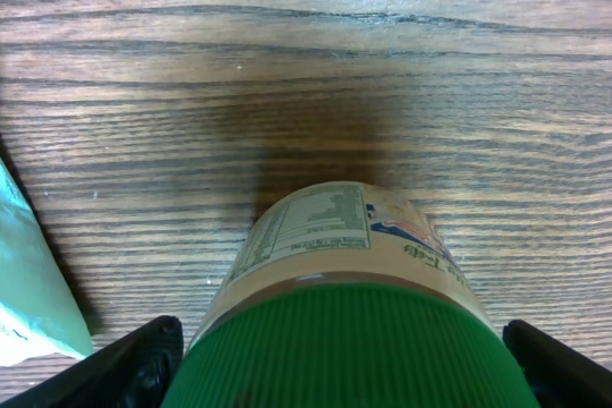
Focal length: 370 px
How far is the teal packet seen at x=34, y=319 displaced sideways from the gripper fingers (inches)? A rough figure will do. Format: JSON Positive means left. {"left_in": 4}
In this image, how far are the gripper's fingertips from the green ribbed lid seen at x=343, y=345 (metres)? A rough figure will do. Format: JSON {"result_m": 0.04}
